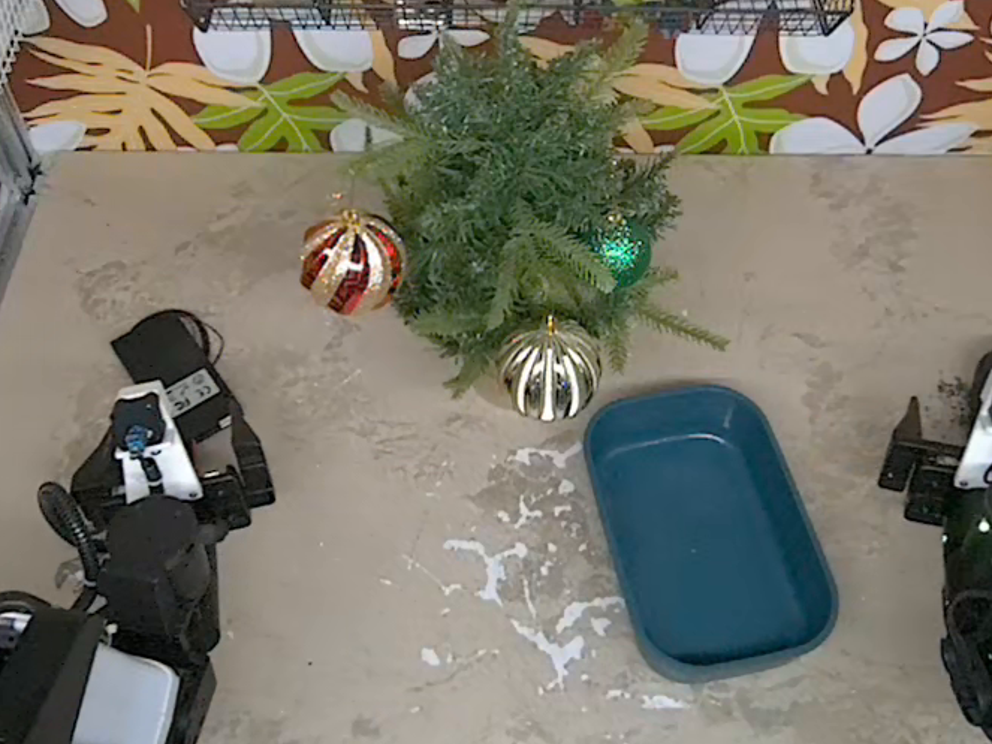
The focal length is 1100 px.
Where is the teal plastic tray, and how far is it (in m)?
(714, 545), 0.947 m
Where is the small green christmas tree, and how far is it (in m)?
(527, 204), 0.831 m
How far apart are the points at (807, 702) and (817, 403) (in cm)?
28.8
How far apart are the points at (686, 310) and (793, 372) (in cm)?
12.4
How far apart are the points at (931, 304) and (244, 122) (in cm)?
76.3
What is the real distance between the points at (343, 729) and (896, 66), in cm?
86.4
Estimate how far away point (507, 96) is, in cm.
79.4
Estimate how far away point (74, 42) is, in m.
1.150
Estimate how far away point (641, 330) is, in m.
0.867
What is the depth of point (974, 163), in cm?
126.0
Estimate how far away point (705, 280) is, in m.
1.136
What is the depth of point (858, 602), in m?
0.916
